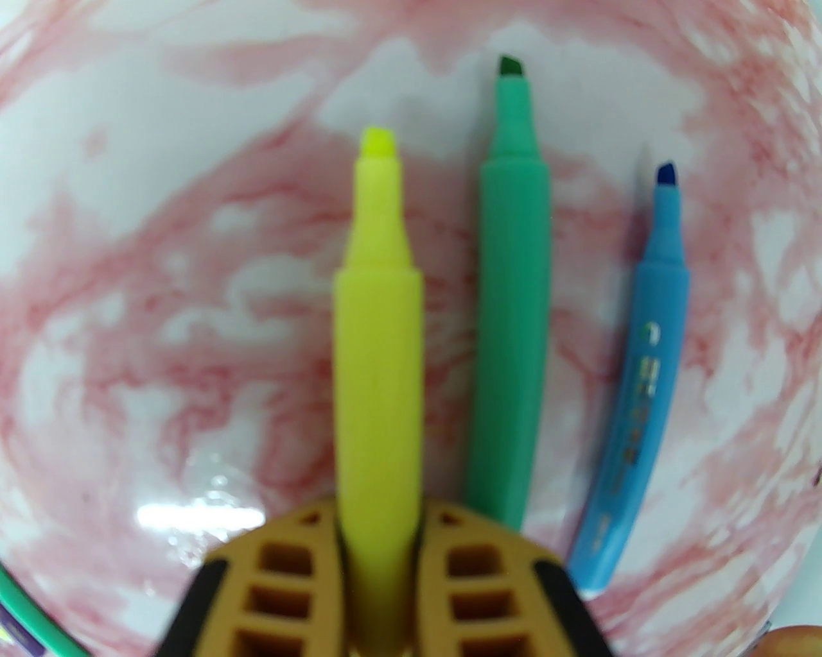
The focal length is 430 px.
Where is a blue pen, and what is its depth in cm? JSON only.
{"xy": [641, 385], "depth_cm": 8.7}
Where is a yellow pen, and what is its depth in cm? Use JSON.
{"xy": [378, 321], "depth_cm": 7.2}
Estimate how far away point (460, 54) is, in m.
0.09
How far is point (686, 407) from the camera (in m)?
0.10
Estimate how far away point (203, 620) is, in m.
0.05
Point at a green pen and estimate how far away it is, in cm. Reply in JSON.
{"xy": [514, 289], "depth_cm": 8.0}
